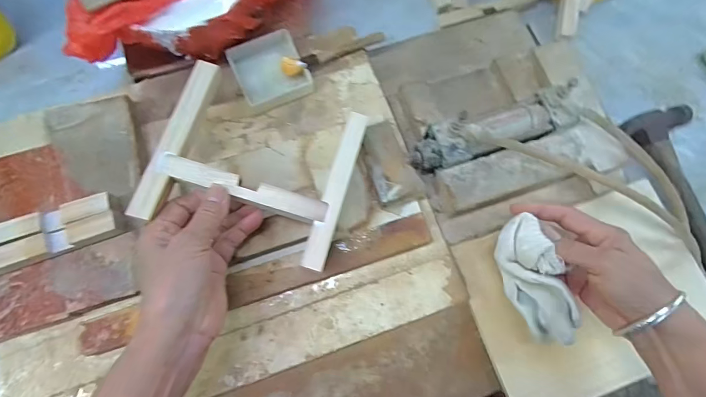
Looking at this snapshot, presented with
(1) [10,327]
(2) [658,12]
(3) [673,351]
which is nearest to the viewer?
(3) [673,351]

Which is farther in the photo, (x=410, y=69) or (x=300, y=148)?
(x=410, y=69)

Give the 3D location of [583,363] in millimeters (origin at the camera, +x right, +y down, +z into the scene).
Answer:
(219, 156, 335)

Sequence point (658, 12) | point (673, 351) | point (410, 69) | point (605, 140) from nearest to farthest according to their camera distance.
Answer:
point (673, 351) → point (605, 140) → point (410, 69) → point (658, 12)

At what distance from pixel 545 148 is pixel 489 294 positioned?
0.511ft

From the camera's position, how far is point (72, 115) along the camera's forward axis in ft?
1.17

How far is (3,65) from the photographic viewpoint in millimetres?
438

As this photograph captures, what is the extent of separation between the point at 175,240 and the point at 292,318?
12.8cm

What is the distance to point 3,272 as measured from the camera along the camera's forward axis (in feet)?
1.01

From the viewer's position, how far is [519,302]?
0.31 meters

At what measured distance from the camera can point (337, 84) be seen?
0.40 m

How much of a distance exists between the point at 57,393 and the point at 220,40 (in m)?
0.35

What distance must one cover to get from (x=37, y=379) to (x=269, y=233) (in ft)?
0.77

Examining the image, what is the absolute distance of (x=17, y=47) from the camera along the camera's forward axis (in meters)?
0.44

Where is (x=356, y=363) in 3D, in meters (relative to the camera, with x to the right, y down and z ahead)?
(0.003, 0.158, 0.340)

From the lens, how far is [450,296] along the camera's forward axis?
0.34 meters

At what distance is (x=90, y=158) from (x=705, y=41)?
0.74 metres

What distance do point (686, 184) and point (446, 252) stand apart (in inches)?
11.50

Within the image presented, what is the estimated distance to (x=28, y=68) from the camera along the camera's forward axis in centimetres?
43.7

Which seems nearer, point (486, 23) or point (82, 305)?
point (82, 305)

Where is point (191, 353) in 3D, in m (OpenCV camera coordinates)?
(-0.112, 0.108, 0.248)

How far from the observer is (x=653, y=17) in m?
0.48

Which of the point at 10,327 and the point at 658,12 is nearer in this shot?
the point at 10,327
